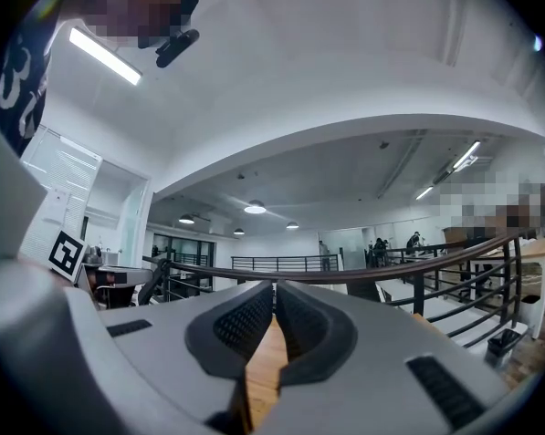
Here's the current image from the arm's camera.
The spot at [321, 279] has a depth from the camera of 2.6 ft.
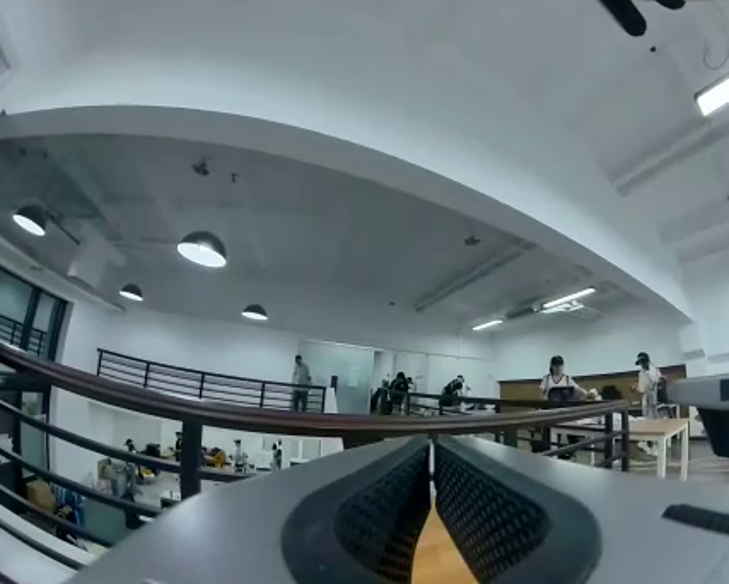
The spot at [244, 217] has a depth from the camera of 13.4 ft.
